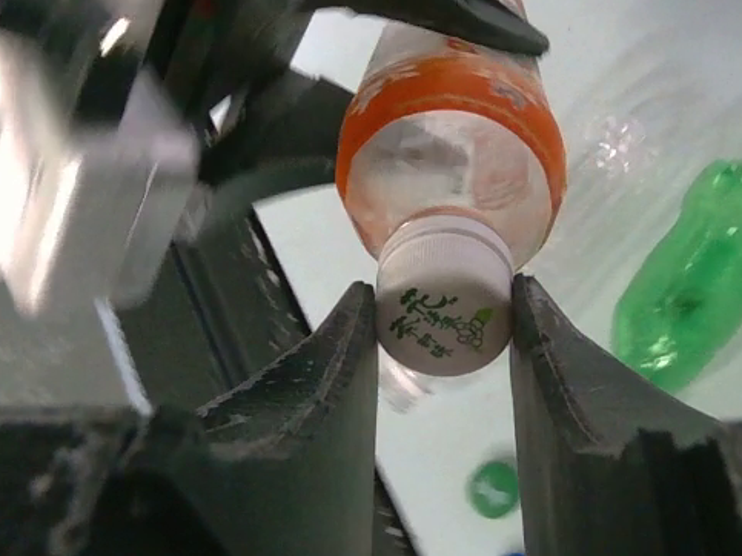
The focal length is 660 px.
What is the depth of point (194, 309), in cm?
45.3
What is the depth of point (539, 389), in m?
0.084
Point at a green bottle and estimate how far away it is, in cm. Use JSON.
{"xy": [685, 301], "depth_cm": 34.7}
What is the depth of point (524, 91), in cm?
18.2
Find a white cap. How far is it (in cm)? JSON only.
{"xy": [446, 274], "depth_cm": 13.0}
